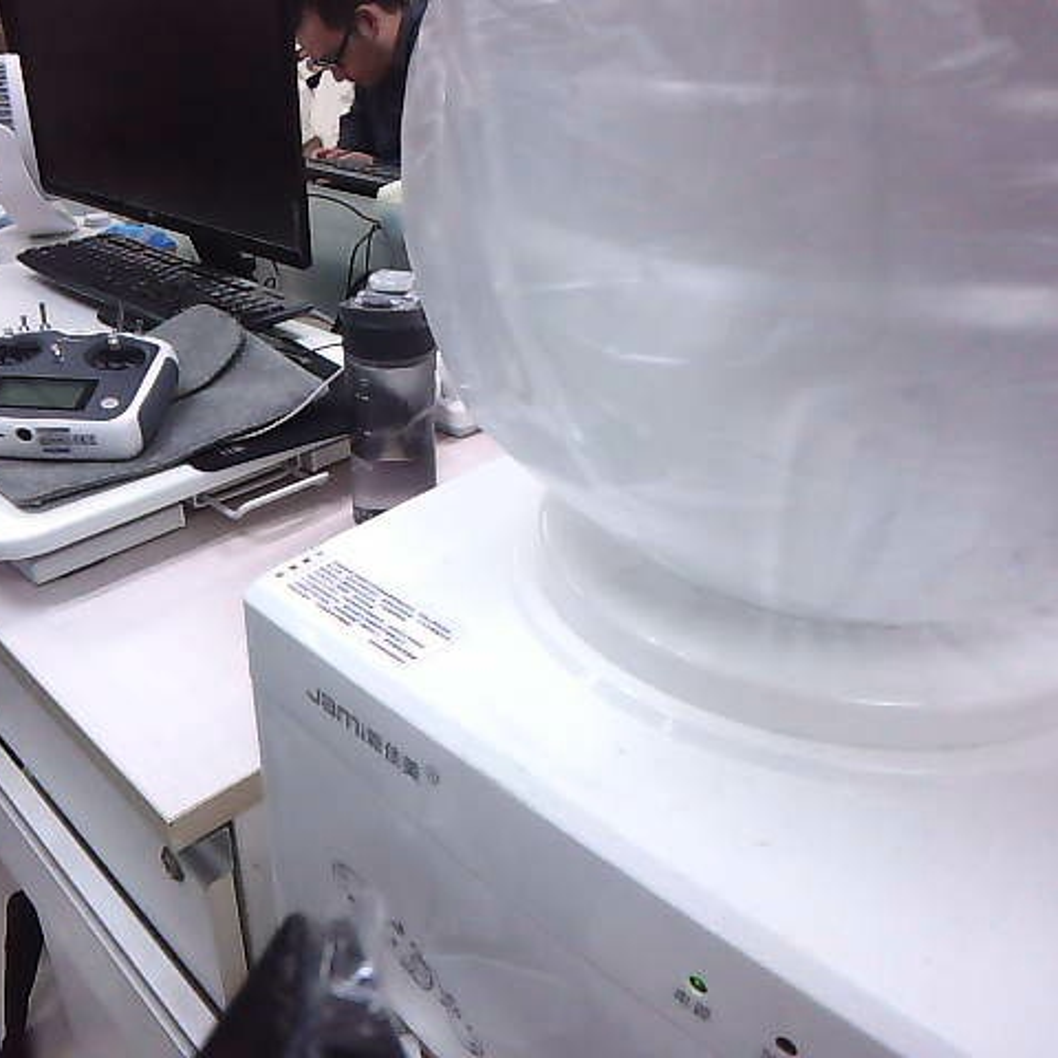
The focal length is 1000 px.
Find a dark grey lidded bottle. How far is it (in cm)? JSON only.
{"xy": [393, 391], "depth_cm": 75.2}
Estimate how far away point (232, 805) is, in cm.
57.6
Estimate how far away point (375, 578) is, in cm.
37.2
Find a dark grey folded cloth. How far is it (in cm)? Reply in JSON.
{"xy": [195, 386], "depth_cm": 88.9}
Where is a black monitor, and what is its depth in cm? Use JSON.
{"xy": [159, 115], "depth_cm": 106.8}
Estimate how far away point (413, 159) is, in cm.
28.9
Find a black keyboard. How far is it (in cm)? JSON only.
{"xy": [144, 272], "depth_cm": 120.1}
